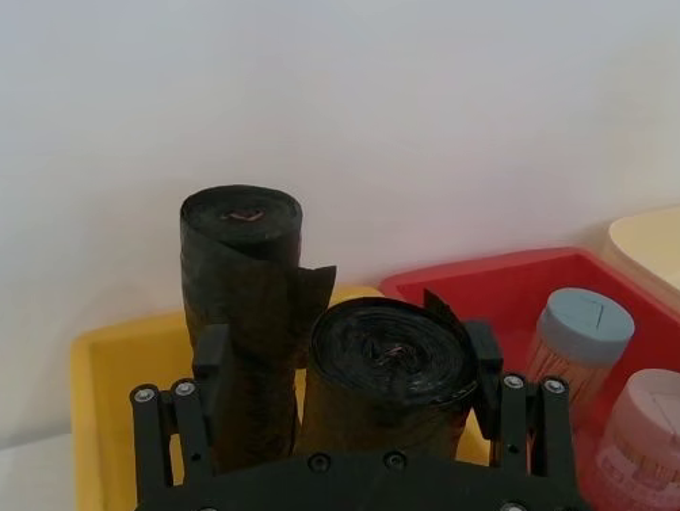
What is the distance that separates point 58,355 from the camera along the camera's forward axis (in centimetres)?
30.3

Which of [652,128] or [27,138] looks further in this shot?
[652,128]

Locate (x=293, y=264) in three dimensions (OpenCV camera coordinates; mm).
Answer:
(-19, 4, 222)

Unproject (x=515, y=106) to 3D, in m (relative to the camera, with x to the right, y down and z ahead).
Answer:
(0.113, -0.096, 0.349)

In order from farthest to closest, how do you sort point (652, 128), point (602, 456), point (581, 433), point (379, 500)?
point (652, 128), point (581, 433), point (602, 456), point (379, 500)

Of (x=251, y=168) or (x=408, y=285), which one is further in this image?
(x=408, y=285)

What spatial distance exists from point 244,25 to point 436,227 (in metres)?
0.19

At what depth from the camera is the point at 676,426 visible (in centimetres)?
25.6

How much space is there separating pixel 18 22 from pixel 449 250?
0.29 m

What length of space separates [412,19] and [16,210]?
222 millimetres

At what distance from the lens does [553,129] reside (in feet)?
1.24

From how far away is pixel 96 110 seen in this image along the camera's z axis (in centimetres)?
24.7

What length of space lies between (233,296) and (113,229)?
0.400 ft

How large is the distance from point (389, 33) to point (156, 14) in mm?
117

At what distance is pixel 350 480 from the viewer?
0.11m

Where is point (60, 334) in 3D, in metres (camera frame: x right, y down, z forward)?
(-0.159, 0.045, 0.297)

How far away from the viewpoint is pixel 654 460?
0.26 m

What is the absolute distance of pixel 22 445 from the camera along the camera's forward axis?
317 millimetres

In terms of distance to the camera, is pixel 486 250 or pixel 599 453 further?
pixel 486 250

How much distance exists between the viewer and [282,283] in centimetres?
19.1

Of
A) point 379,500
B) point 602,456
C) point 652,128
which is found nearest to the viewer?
point 379,500

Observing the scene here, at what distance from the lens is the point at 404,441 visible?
15.0 cm

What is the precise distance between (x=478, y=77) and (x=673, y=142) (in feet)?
0.77
